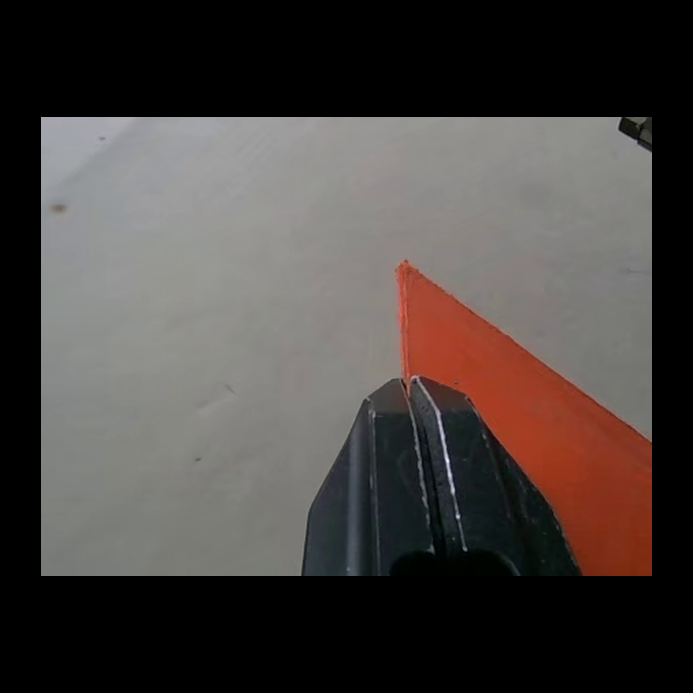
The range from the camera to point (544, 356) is 11.3 cm.
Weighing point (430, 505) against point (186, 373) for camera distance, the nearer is point (430, 505).
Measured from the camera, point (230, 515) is 9.7 cm away.
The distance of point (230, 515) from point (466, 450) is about 5.0 cm.
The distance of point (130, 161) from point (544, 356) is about 12.1 cm.
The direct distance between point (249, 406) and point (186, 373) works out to 1.6 cm.
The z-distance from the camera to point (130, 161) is 15.2 cm.
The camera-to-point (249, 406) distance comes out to 11.1 cm.
